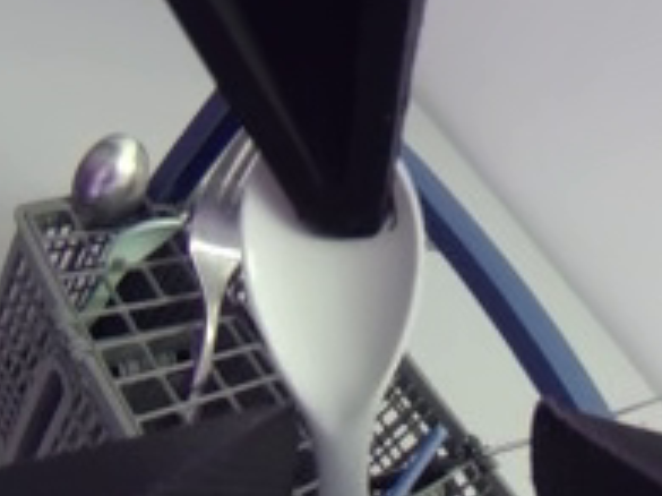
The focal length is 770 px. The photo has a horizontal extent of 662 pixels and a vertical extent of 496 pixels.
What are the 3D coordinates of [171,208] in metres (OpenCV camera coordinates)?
(-0.064, -0.015, 0.305)

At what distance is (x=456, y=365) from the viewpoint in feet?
1.900

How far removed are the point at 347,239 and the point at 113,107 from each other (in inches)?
18.85

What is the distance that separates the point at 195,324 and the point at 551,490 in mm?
190

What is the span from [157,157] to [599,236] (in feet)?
1.544

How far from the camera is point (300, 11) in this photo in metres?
0.087

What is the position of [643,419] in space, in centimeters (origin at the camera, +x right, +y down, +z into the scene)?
(29.2, 16.5, 67.6)

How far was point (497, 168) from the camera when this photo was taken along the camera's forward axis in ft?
2.797

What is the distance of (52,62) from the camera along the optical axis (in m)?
0.552

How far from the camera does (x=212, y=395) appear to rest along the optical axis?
0.265 meters

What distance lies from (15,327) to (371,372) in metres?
0.207

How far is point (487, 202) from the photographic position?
821 mm

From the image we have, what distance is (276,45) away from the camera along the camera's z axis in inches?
3.58

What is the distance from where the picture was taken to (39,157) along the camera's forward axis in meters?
0.475

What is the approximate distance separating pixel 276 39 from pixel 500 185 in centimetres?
78.7

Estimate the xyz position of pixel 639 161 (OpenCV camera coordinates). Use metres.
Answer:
(0.314, -0.088, 0.741)

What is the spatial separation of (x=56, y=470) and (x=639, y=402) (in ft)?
2.307

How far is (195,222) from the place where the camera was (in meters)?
0.276
